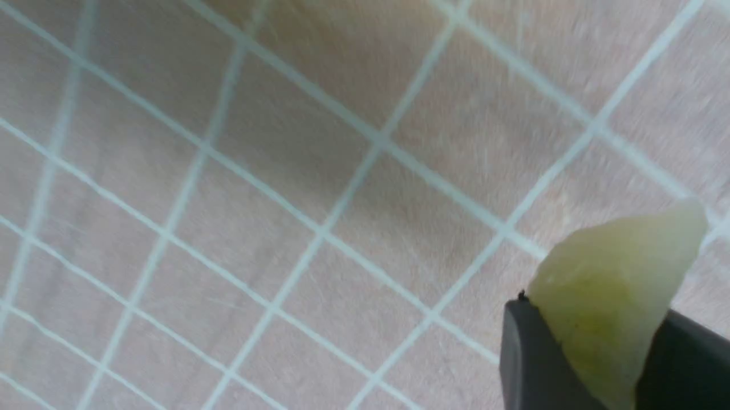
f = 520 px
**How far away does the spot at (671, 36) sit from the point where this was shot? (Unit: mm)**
143 millimetres

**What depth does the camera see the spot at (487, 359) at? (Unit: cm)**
19.8 centimetres

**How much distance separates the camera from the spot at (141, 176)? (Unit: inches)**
7.6 inches

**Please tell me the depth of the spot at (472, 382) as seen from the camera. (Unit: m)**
0.203 metres

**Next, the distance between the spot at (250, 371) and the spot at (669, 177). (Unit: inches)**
6.9 inches

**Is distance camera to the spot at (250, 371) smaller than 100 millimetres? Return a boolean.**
false

